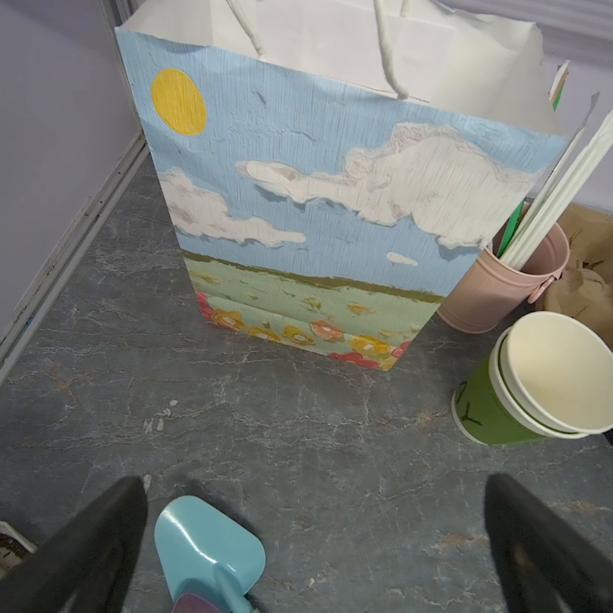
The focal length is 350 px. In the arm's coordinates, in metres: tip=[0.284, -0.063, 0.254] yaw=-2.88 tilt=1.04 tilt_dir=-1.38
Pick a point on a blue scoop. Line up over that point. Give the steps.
Blue scoop: at (211, 556)
Going straight down, the gripper lands at: (270, 526)
Error right in the image ~ -0.047 m
Error up in the image ~ -0.020 m
Image right, in the arm's axes = (cos(yaw), sin(yaw)) = (cos(-2.88), sin(-2.88)) = (-0.966, -0.259)
Image up, in the arm's axes = (-sin(yaw), cos(yaw)) = (0.259, -0.966)
Move = error right * image right + error up * image up = -0.047 * (-0.966, -0.259) + (-0.020) * (0.259, -0.966) = (0.040, 0.031) m
Target = tip + move = (0.284, -0.063) + (0.040, 0.031) = (0.324, -0.032) m
Length of the move = sqrt(0.040**2 + 0.031**2) = 0.051 m
Already lined up (within 0.02 m)? 0.051 >= 0.02, so no
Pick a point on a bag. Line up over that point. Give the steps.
Bag: at (354, 137)
Going straight down, the gripper lands at: (270, 526)
Error right in the image ~ 0.024 m
Error up in the image ~ 0.146 m
Image right, in the arm's axes = (cos(yaw), sin(yaw)) = (cos(-2.88), sin(-2.88)) = (-0.966, -0.259)
Image up, in the arm's axes = (-sin(yaw), cos(yaw)) = (0.259, -0.966)
Move = error right * image right + error up * image up = 0.024 * (-0.966, -0.259) + 0.146 * (0.259, -0.966) = (0.015, -0.147) m
Target = tip + move = (0.284, -0.063) + (0.015, -0.147) = (0.299, -0.210) m
Length of the move = sqrt(0.015**2 + (-0.147)**2) = 0.148 m
Already lined up (within 0.02 m)? 0.148 >= 0.02, so no
